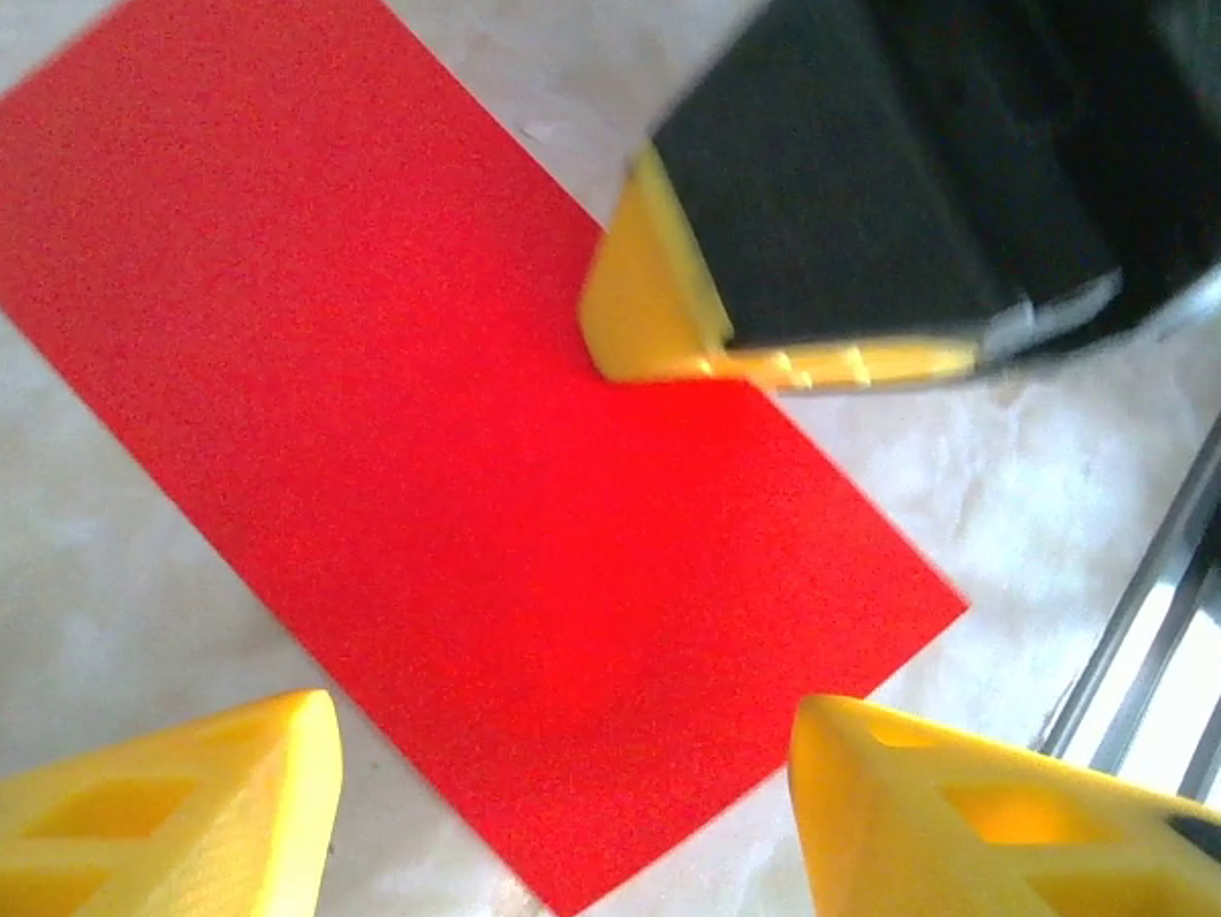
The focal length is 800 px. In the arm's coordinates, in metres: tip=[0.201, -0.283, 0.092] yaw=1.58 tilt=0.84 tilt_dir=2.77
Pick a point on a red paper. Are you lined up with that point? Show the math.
Red paper: at (299, 272)
Spot straight below the gripper: (420, 718)
Offset right in the picture ~ -0.033 m
Offset up in the picture ~ 0.093 m
Picture right, in the arm's axes = (cos(yaw), sin(yaw)) = (cos(1.58), sin(1.58)) = (-0.009, 1.000)
Picture up, in the arm's axes = (-sin(yaw), cos(yaw)) = (-1.000, -0.009)
Move = offset right * picture right + offset up * picture up = -0.033 * (-0.009, 1.000) + 0.093 * (-1.000, -0.009) = (-0.093, -0.034) m
Goal = tip + move = (0.201, -0.283) + (-0.093, -0.034) = (0.108, -0.317) m
Length of the move = sqrt((-0.093)**2 + (-0.034)**2) = 0.099 m
Lined up (within 0.02 m)? 0.099 >= 0.02, so no
